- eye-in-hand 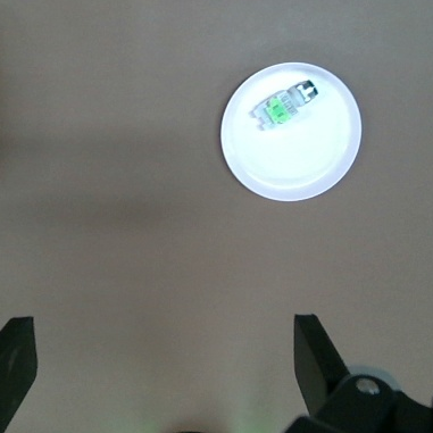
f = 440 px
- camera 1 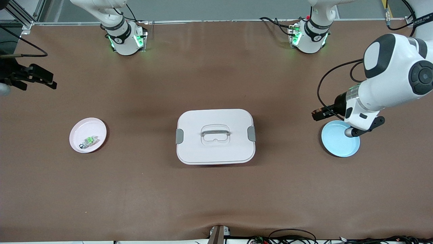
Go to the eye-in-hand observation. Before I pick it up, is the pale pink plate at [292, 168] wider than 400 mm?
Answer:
Nope.
